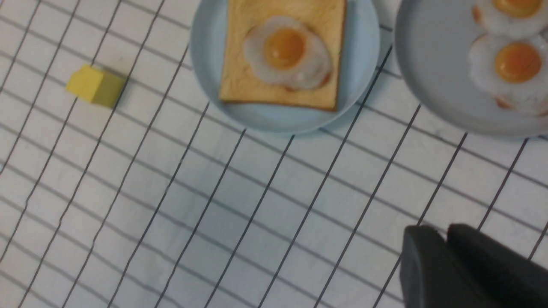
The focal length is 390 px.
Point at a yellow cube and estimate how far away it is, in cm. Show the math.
Pixel: (94, 84)
Opposite edges: (88, 101), (101, 70)
Size in pixels = sqrt((101 - 88)^2 + (101 - 70)^2) = 34 px
True size ≈ 3.4 cm
Distance = focal length * true size / size in pixels = 390 * 3.4 / 34 = 39.0 cm
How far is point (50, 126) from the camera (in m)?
0.443
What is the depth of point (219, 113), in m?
0.405
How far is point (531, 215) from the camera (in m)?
0.348
